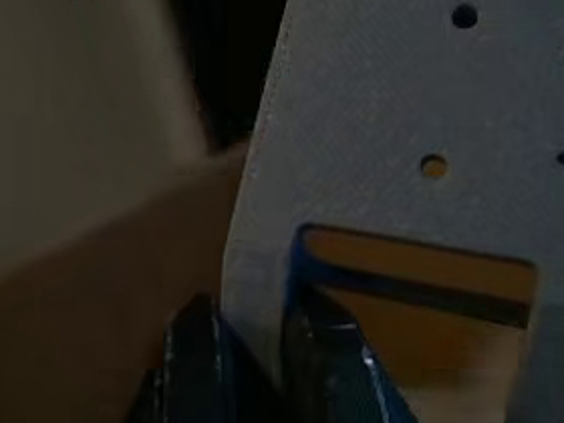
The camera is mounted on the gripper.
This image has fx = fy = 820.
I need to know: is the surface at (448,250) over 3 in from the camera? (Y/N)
Y.
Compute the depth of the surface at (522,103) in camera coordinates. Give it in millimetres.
Approx. 102 mm.
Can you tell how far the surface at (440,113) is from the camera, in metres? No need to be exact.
Approx. 0.10 m.
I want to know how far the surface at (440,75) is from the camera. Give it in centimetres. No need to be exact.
Approx. 10 cm.
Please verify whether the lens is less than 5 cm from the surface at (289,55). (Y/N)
N.
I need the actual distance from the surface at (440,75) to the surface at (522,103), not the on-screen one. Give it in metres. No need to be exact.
Approx. 0.01 m.
